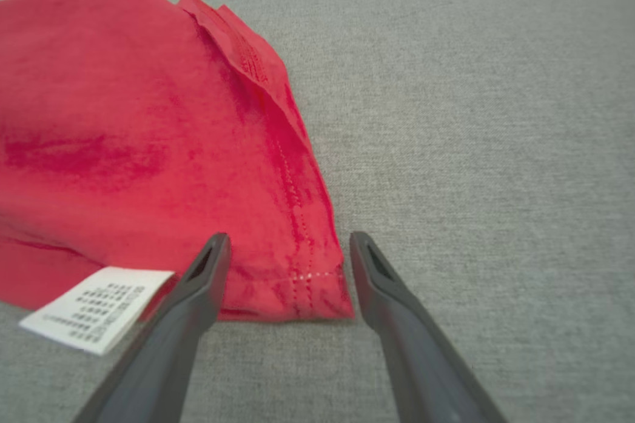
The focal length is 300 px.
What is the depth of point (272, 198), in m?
0.118
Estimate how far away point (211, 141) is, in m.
0.134
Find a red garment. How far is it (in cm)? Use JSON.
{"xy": [98, 135], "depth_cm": 12.9}
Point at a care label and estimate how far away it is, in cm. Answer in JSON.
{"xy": [85, 320], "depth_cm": 7.6}
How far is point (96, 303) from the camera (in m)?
0.083
